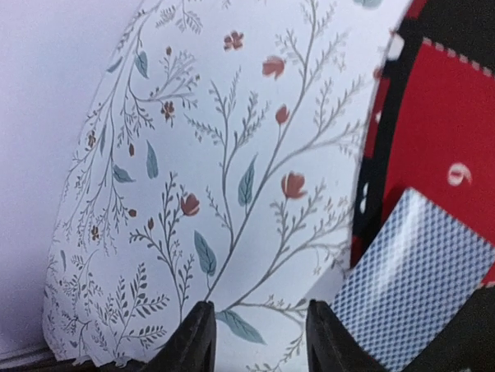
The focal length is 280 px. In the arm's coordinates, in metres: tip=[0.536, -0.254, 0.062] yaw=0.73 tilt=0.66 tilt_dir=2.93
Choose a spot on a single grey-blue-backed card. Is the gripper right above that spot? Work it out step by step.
Single grey-blue-backed card: pixel (414, 285)
Where the gripper would land: (306, 271)
Gap right in the picture ≈ 0.060 m
Gap up in the picture ≈ -0.004 m
Picture right, in the arm's axes = (cos(yaw), sin(yaw)) = (cos(0.73), sin(0.73)) = (0.745, 0.667)
Picture up, in the arm's axes = (-sin(yaw), cos(yaw)) = (-0.667, 0.745)
Move = gap right · picture right + gap up · picture up = 0.060 · (0.745, 0.667) + (-0.004) · (-0.667, 0.745) = (0.047, 0.037) m
Goal = tip + move = (0.536, -0.254) + (0.047, 0.037) = (0.583, -0.217) m
Length of the move = √(0.047² + 0.037²) = 0.060 m
Lined up (within 0.02 m)? 0.060 ≥ 0.02, so no
